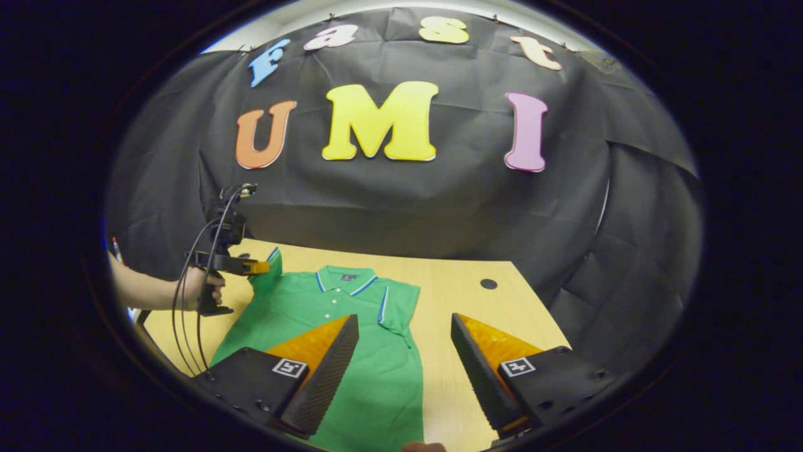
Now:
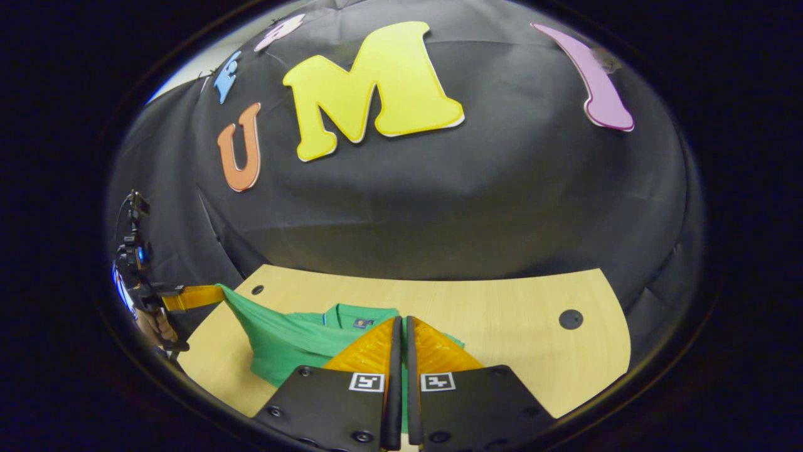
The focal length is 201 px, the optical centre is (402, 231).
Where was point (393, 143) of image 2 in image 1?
[391, 162]
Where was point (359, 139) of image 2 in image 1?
[371, 155]
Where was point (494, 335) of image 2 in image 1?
[439, 284]
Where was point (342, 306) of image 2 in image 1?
[330, 267]
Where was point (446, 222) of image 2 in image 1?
[411, 214]
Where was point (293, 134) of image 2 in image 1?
[323, 138]
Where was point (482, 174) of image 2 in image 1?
[437, 188]
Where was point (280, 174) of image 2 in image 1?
[299, 164]
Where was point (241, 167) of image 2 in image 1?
[258, 149]
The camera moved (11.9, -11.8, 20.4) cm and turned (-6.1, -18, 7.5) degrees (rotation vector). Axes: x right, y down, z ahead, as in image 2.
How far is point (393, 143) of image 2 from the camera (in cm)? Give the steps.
Same point in image 1: (391, 162)
Lens distortion: too large to triangulate
Depth by eye ≈ 30.7 cm
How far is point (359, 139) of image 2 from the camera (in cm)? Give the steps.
Same point in image 1: (371, 155)
Lens distortion: too large to triangulate
Depth by eye ≈ 31.8 cm
